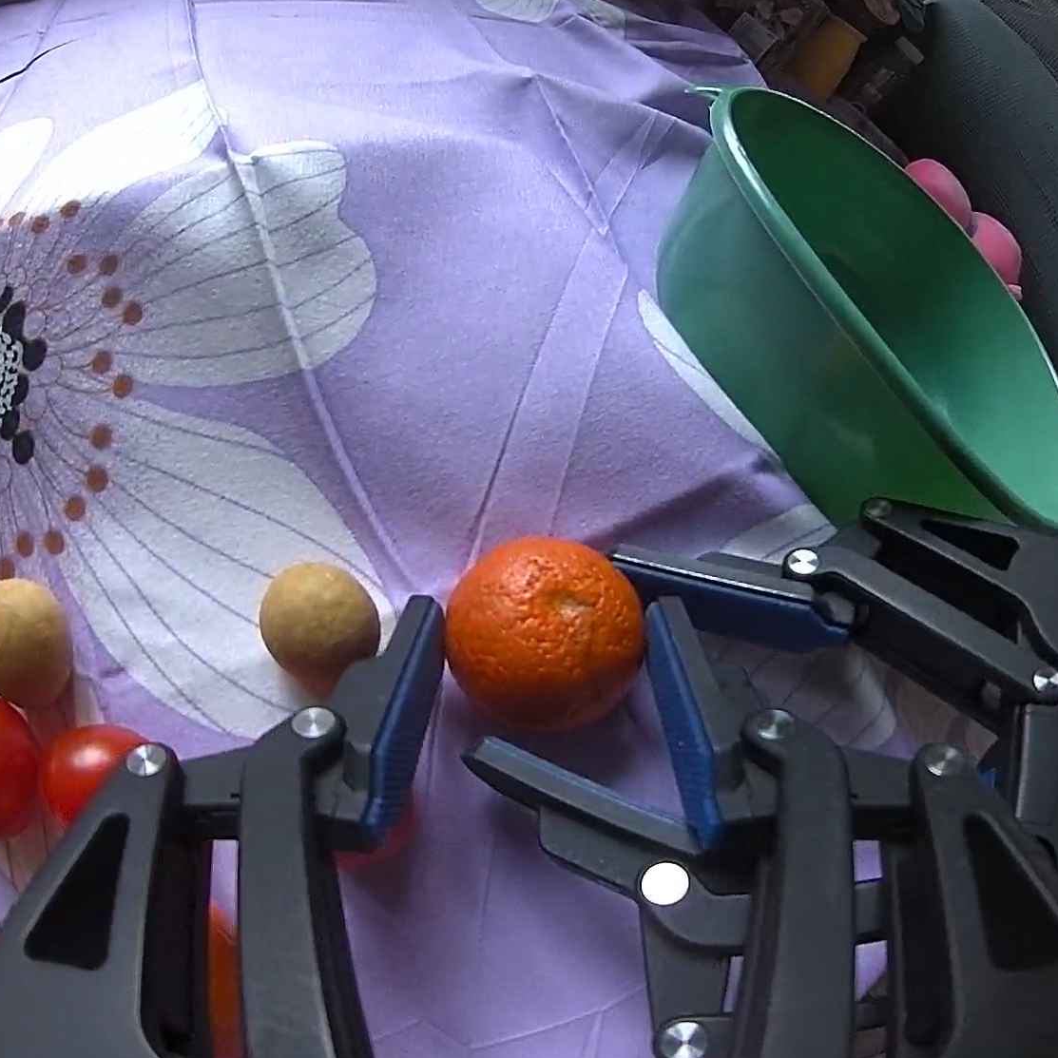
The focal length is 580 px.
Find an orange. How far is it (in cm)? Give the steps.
Position in the image: (544, 624)
Opposite edges: (446, 634), (644, 634)
Size in pixels = 644 - 446 = 198 px
Physical size: about 3.9 cm
Distance = focal length * physical size / size in pixels = 580 * 3.9 / 198 = 11.4 cm
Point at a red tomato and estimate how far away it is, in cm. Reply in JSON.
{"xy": [105, 752], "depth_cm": 7.4}
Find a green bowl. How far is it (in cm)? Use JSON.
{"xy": [818, 284], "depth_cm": 11.7}
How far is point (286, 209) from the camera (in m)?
0.134
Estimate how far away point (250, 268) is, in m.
0.127
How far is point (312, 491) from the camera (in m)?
0.130
